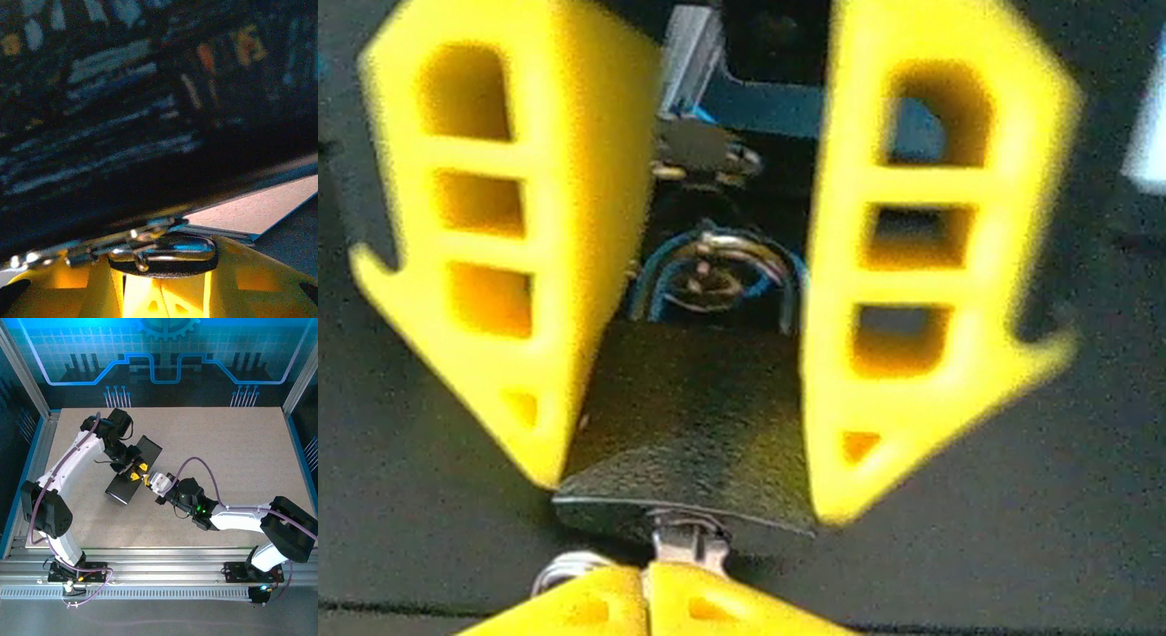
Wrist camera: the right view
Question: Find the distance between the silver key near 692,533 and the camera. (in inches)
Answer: 4.0 in

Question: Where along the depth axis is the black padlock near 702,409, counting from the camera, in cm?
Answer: 10.4 cm

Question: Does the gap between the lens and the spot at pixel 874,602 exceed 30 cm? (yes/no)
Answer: no

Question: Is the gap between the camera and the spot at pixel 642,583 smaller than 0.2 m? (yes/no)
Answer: yes

